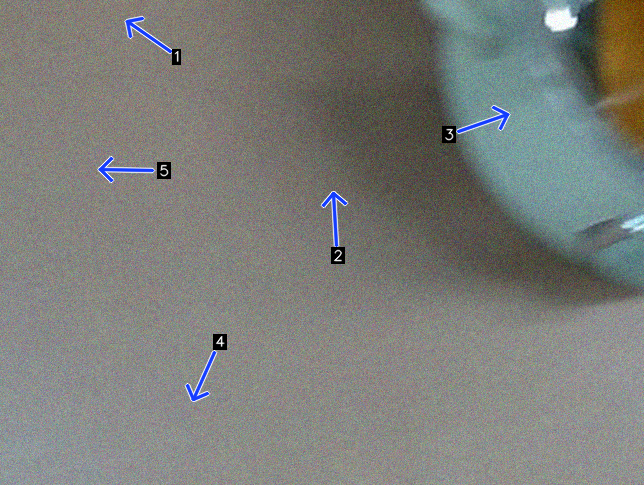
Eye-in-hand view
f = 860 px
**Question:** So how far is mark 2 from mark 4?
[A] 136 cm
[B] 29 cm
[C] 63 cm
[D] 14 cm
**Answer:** [D]

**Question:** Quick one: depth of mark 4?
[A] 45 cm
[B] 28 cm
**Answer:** [A]

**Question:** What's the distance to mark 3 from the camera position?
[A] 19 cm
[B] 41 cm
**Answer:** [B]

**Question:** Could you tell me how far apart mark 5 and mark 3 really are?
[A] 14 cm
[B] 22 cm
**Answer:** [B]

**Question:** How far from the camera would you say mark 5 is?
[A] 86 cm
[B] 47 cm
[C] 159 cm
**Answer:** [B]

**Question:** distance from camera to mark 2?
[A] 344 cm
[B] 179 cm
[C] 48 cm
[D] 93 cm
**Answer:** [C]

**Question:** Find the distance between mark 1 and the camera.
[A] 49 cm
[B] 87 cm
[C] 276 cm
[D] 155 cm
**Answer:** [A]

